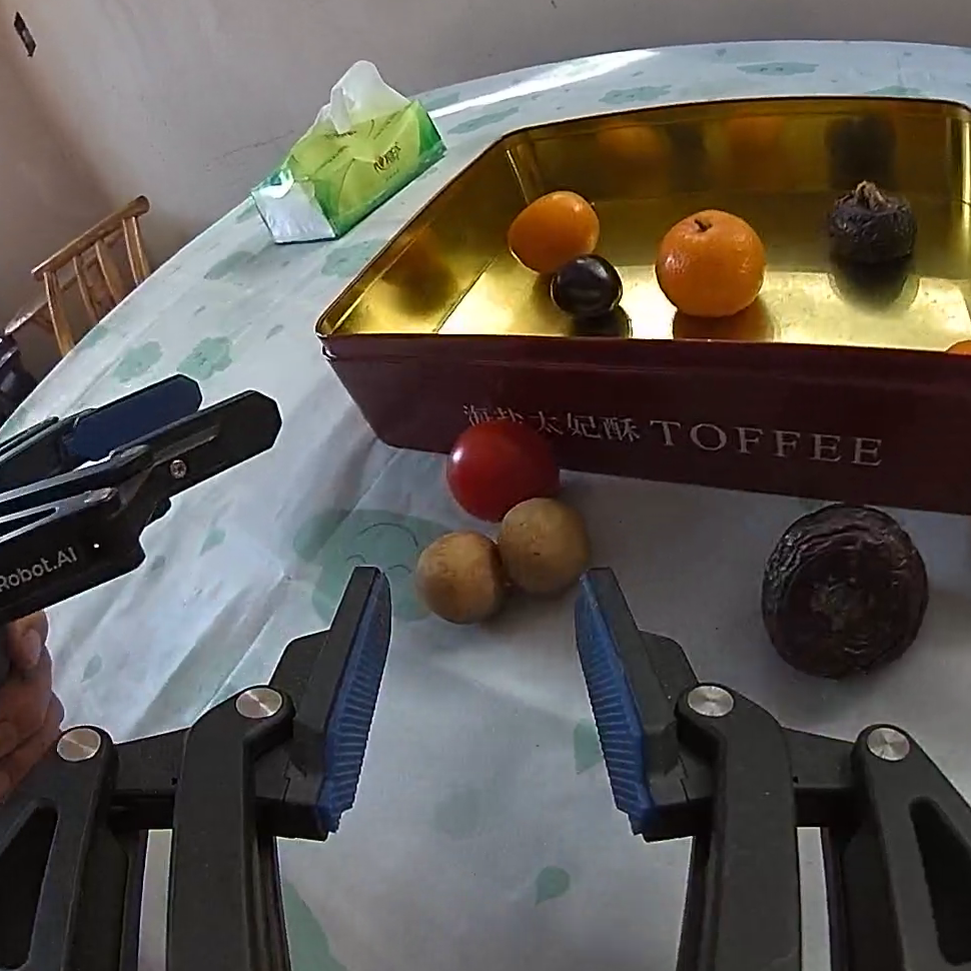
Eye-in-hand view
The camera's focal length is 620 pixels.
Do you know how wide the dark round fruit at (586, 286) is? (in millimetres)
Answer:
25 millimetres.
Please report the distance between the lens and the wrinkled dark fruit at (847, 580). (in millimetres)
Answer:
104 millimetres.
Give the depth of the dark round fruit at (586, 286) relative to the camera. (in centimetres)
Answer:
22.3 centimetres.
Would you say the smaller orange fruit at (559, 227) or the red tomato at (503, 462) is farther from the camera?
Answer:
The smaller orange fruit.
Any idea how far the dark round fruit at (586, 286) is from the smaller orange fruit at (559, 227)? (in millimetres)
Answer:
42 millimetres.
